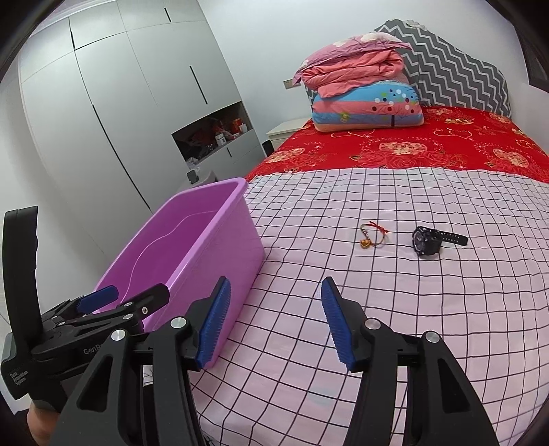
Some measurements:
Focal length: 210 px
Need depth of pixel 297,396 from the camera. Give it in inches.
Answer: Roughly 9.4 in from the viewpoint.
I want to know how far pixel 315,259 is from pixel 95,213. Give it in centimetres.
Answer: The distance is about 150.7 cm.
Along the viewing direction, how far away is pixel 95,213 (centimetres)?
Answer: 107.7 cm, roughly.
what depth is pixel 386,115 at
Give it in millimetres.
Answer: It's about 843 mm away.
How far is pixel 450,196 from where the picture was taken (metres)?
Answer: Depth: 0.413 m.
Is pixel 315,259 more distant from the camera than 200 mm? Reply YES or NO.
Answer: YES
